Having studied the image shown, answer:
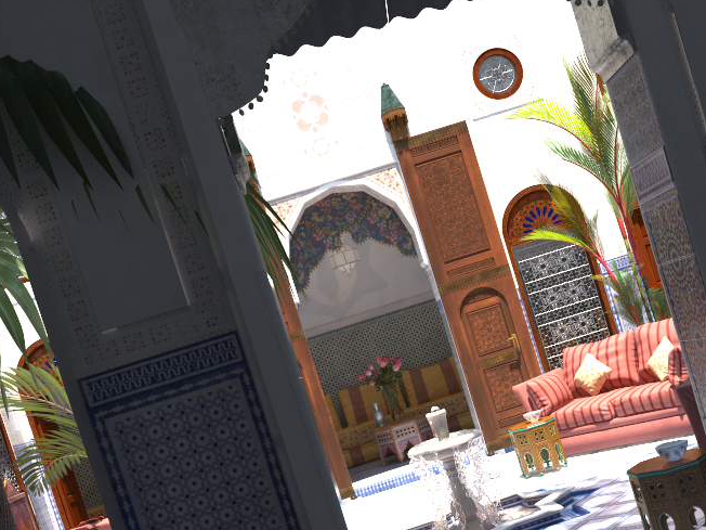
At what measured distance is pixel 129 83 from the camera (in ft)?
9.11

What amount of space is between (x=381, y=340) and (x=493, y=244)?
2.57 m

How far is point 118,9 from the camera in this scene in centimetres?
280

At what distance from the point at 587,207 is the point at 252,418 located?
5.32 metres

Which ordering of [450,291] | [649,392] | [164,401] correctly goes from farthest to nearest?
[450,291]
[649,392]
[164,401]

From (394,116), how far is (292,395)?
5.25 meters

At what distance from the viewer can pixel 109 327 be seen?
2.69 meters

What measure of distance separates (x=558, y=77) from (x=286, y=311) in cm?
276

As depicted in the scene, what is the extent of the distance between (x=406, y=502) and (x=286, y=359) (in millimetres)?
4194

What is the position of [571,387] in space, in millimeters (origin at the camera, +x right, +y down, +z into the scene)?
(1508, 840, 6489)

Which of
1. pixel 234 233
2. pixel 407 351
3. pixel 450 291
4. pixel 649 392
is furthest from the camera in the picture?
pixel 407 351

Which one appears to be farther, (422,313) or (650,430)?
(422,313)

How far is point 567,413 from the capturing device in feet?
20.0

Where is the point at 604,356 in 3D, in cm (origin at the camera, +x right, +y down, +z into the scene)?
(169, 61, 633)

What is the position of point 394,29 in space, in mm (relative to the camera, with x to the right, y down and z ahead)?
(320, -1759, 7609)

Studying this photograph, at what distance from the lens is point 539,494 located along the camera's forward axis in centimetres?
491

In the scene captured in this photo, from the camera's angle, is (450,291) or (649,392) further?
(450,291)

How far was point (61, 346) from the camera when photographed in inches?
104

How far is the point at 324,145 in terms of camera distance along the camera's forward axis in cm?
749

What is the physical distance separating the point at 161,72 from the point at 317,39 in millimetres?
870

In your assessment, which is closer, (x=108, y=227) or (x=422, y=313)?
(x=108, y=227)

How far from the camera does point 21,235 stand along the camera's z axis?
104 inches

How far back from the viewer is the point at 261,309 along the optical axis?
2.43m
